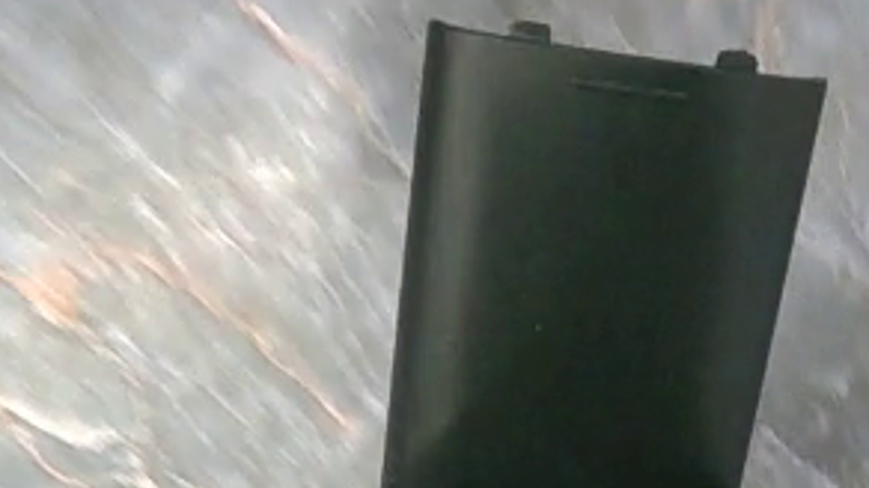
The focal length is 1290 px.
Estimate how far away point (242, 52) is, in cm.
26.7
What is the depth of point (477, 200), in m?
0.126
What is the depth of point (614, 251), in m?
0.127
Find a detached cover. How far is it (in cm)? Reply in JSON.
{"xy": [608, 168], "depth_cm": 12.5}
